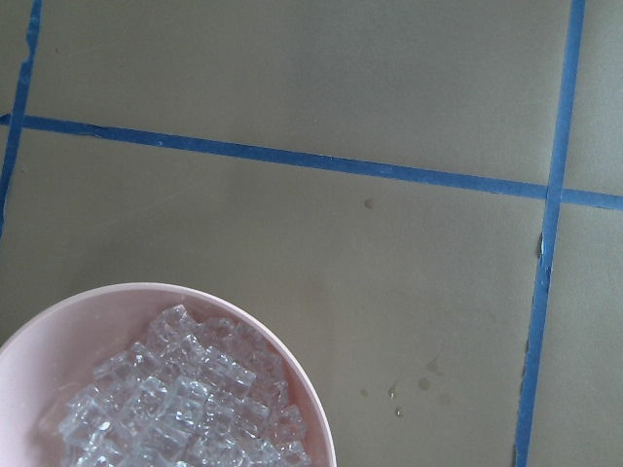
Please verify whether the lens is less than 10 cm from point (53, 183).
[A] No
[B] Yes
[A]
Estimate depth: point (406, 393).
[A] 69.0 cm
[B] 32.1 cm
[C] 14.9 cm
[B]
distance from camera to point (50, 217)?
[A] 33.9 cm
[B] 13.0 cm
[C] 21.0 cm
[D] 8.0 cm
[A]
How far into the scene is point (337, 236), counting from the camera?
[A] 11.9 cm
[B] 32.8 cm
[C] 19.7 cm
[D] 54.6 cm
[B]
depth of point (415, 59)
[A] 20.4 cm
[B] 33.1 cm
[B]
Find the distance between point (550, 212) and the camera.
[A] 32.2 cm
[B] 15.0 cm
[A]
